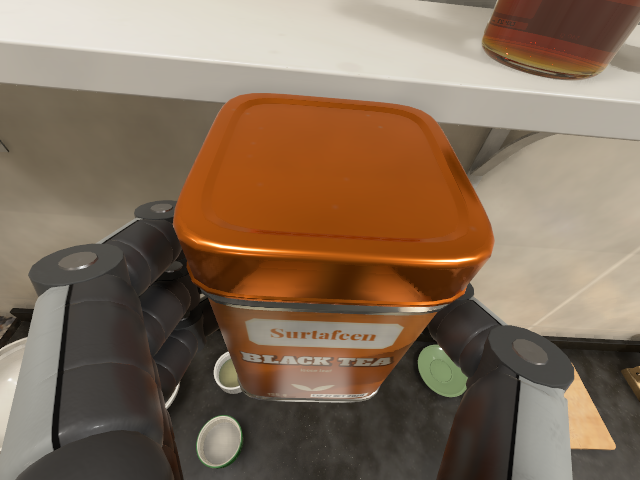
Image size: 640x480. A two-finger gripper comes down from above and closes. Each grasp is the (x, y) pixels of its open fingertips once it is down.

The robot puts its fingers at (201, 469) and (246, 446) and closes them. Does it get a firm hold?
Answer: Yes

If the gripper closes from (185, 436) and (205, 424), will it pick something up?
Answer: No

